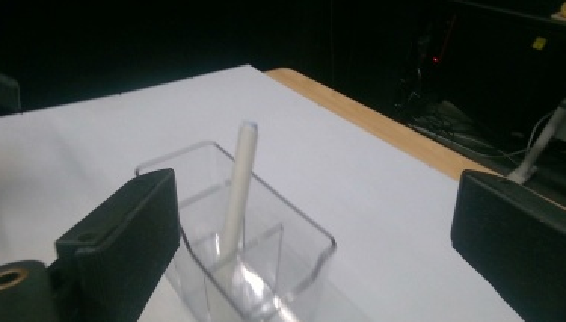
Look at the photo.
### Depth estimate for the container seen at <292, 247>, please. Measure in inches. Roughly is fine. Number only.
8

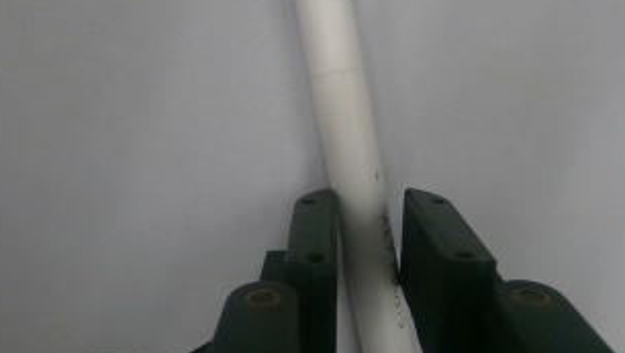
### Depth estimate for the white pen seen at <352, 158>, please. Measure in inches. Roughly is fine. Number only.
4

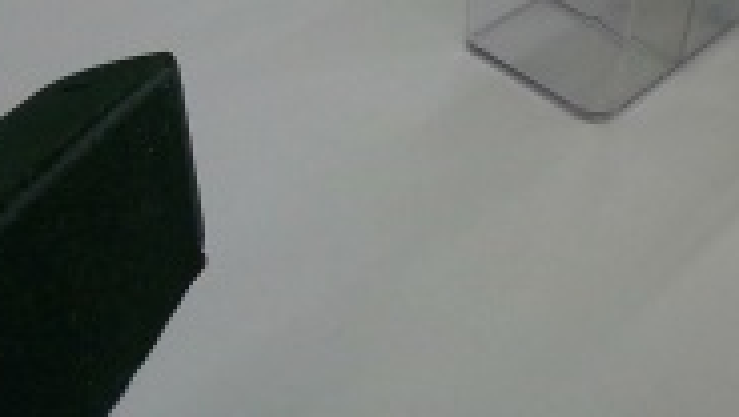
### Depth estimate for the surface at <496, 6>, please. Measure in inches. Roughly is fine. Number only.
10

